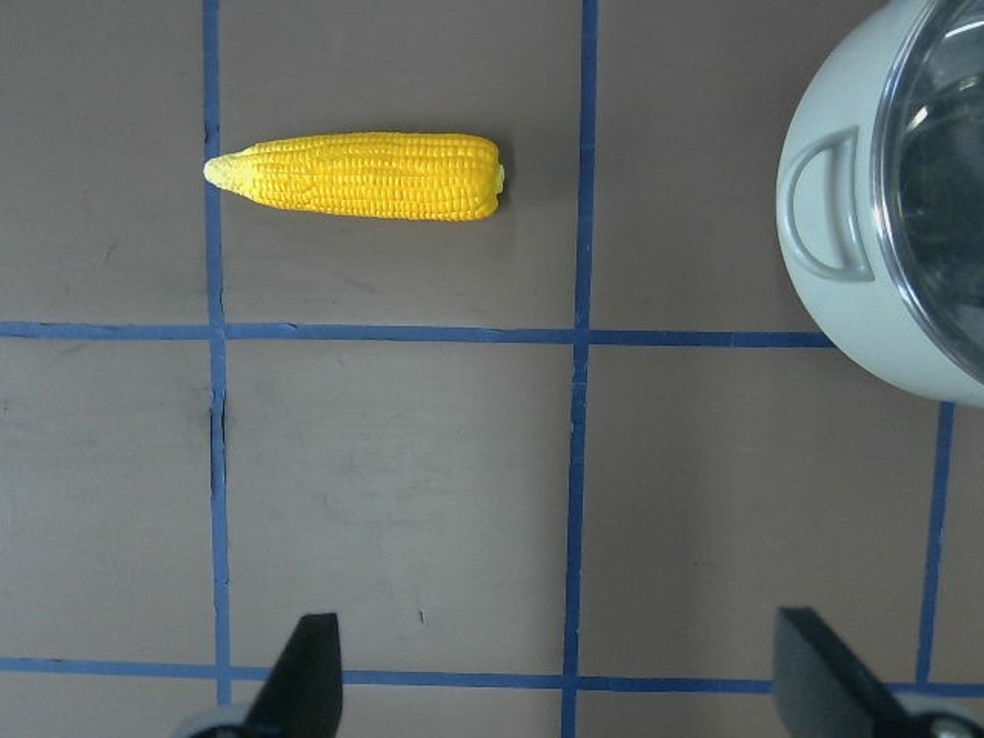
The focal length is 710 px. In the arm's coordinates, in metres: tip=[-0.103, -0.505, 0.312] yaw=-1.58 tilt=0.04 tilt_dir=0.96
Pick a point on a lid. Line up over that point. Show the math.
Lid: pixel (924, 123)
Going straight down, the gripper lands at: (529, 418)
Gap right in the image ≈ 0.225 m
Gap up in the image ≈ 0.176 m
Image right, in the arm's axes = (cos(yaw), sin(yaw)) = (cos(-1.58), sin(-1.58)) = (-0.009, -1.000)
Image up, in the arm's axes = (-sin(yaw), cos(yaw)) = (1.000, -0.009)
Move = gap right · image right + gap up · image up = 0.225 · (-0.009, -1.000) + 0.176 · (1.000, -0.009) = (0.174, -0.227) m
Goal = tip + move = (-0.103, -0.505) + (0.174, -0.227) = (0.071, -0.732) m
Length of the move = √(0.174² + (-0.227)²) = 0.286 m
Already lined up (within 0.02 m)? 0.286 ≥ 0.02, so no
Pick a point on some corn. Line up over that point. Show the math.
Corn: pixel (371, 176)
Going straight down, the gripper lands at: (529, 418)
Gap right in the image ≈ -0.092 m
Gap up in the image ≈ 0.150 m
Image right, in the arm's axes = (cos(yaw), sin(yaw)) = (cos(-1.58), sin(-1.58)) = (-0.009, -1.000)
Image up, in the arm's axes = (-sin(yaw), cos(yaw)) = (1.000, -0.009)
Move = gap right · image right + gap up · image up = -0.092 · (-0.009, -1.000) + 0.150 · (1.000, -0.009) = (0.151, 0.091) m
Goal = tip + move = (-0.103, -0.505) + (0.151, 0.091) = (0.048, -0.414) m
Length of the move = √(0.151² + 0.091²) = 0.176 m
Already lined up (within 0.02 m)? 0.176 ≥ 0.02, so no
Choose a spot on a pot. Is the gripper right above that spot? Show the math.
Pot: pixel (880, 192)
Going straight down, the gripper lands at: (529, 418)
Gap right in the image ≈ 0.156 m
Gap up in the image ≈ 0.123 m
Image right, in the arm's axes = (cos(yaw), sin(yaw)) = (cos(-1.58), sin(-1.58)) = (-0.009, -1.000)
Image up, in the arm's axes = (-sin(yaw), cos(yaw)) = (1.000, -0.009)
Move = gap right · image right + gap up · image up = 0.156 · (-0.009, -1.000) + 0.123 · (1.000, -0.009) = (0.122, -0.157) m
Goal = tip + move = (-0.103, -0.505) + (0.122, -0.157) = (0.019, -0.662) m
Length of the move = √(0.122² + (-0.157)²) = 0.199 m
Lined up (within 0.02 m)? 0.199 ≥ 0.02, so no
